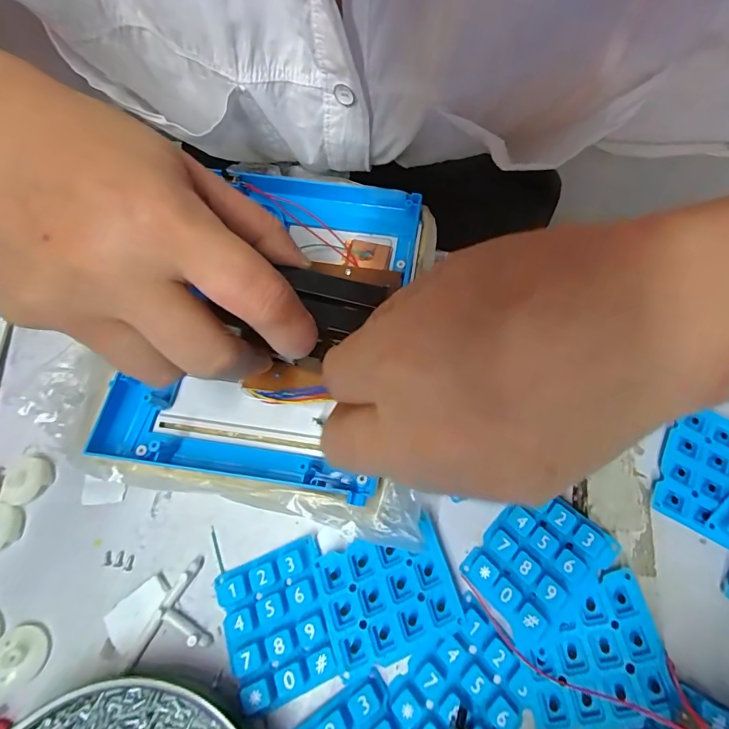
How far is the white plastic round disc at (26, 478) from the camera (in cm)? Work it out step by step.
Edge pixels: (0, 501), (50, 457)
Actual size ≈ 3.5 cm
Size in pixels = sqrt((50 - 0)^2 + (501 - 457)^2) = 67 px
Focal length ≈ 440 px
Distance = focal length * actual size / size in pixels = 440 * 3.5 / 67 = 23.0 cm
